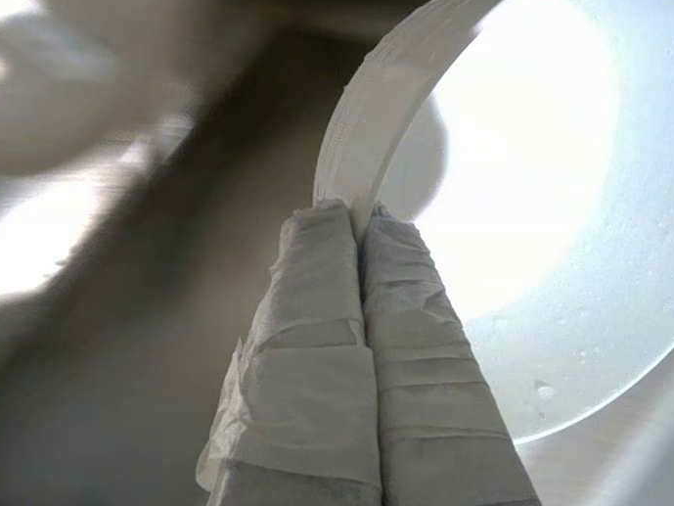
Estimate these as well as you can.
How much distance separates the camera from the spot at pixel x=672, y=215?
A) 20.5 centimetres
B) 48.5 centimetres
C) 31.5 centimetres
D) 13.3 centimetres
A)
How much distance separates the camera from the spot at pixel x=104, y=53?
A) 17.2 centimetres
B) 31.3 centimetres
B)
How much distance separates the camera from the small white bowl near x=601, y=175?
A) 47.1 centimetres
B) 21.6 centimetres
B)
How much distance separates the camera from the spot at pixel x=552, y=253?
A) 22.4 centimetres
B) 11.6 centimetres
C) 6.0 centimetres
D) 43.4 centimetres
A)
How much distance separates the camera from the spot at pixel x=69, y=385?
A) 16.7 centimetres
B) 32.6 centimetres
B)
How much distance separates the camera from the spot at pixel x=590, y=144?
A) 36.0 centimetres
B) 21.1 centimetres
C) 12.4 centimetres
B)
